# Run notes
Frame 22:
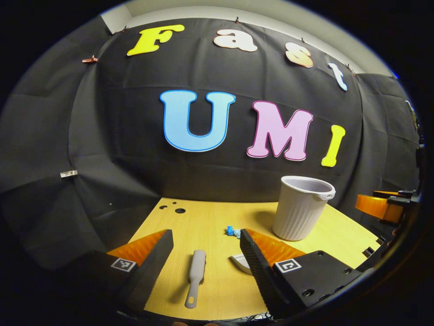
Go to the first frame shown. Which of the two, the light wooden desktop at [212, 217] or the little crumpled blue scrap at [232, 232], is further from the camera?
the light wooden desktop
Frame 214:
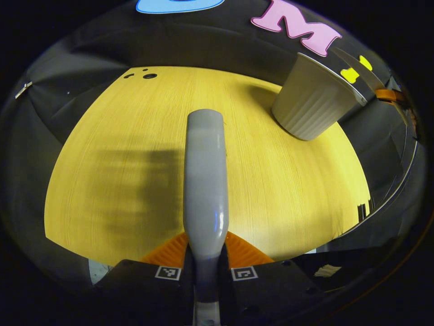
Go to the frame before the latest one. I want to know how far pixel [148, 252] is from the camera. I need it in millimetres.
86 millimeters
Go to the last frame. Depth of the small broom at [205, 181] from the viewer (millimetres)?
112 millimeters
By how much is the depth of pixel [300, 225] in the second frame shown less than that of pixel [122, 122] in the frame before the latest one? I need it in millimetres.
288 millimeters
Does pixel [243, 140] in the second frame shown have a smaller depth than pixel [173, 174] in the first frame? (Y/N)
Y
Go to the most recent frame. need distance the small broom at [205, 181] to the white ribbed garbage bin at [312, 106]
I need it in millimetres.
335 millimeters
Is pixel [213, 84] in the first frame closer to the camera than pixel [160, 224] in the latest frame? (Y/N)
N
